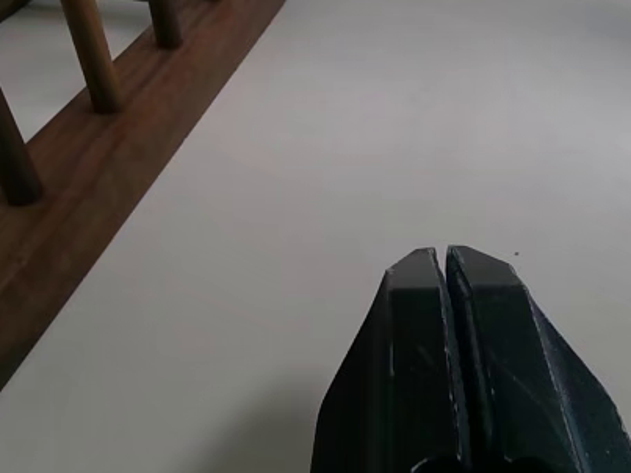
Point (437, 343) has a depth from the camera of 7 centimetres.
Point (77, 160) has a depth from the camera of 15 centimetres.
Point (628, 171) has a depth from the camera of 17 centimetres.
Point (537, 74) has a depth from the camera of 21 centimetres.
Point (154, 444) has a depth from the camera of 12 centimetres.
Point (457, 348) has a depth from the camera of 7 centimetres.
